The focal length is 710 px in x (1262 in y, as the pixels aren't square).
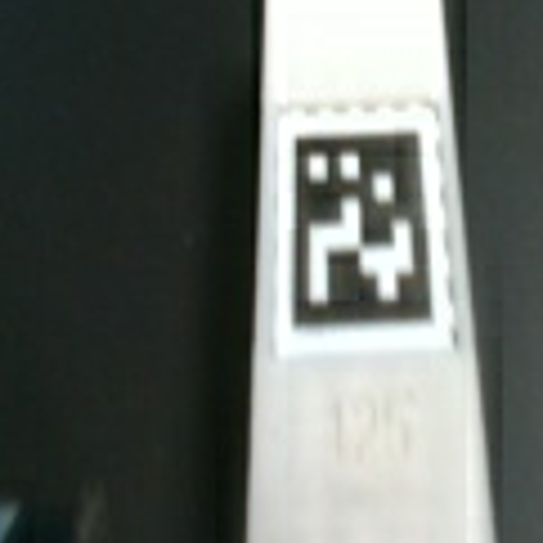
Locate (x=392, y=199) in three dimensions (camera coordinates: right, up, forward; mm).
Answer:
(18, 6, 104)

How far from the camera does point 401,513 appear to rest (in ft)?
0.285

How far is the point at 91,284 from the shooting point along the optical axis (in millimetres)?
143

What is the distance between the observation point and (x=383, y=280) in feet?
0.325

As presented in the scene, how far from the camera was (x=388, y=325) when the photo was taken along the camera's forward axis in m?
0.097

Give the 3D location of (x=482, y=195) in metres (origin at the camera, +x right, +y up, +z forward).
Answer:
(0.043, 0.009, 0.142)

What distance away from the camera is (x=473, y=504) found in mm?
86

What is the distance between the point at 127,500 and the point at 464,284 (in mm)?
63

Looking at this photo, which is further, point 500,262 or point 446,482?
point 500,262

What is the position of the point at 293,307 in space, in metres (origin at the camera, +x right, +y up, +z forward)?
(0.003, -0.003, 0.099)

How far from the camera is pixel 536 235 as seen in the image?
13.8 cm

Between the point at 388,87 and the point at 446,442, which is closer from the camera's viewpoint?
the point at 446,442

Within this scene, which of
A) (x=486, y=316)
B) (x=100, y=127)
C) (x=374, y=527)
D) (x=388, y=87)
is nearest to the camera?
(x=374, y=527)

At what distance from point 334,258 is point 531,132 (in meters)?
0.067

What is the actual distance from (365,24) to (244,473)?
4.8cm

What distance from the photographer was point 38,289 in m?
0.144

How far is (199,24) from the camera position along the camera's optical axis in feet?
0.541

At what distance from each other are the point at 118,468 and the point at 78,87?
0.180 ft

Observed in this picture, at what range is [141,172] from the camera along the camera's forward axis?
151 millimetres

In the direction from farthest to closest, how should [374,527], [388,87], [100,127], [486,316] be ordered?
1. [100,127]
2. [486,316]
3. [388,87]
4. [374,527]

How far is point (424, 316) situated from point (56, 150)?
0.090 metres

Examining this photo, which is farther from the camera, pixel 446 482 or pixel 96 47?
pixel 96 47

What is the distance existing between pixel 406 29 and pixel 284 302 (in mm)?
36
